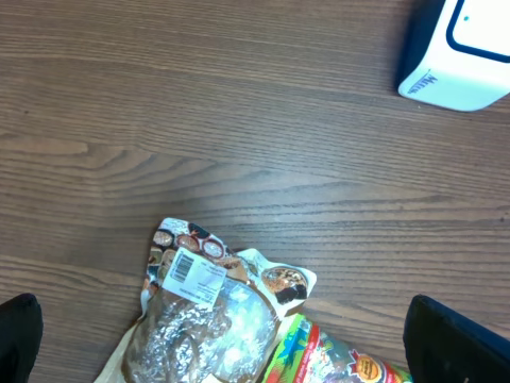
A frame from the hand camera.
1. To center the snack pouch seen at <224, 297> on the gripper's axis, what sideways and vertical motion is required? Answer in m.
Right by 0.005 m, down by 0.144 m.
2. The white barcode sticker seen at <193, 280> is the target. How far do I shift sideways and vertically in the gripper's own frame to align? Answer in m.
Left by 0.022 m, down by 0.132 m.
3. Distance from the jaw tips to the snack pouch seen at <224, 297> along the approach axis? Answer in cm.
16.1 cm.
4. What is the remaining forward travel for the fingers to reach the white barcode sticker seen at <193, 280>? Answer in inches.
6.7 in.
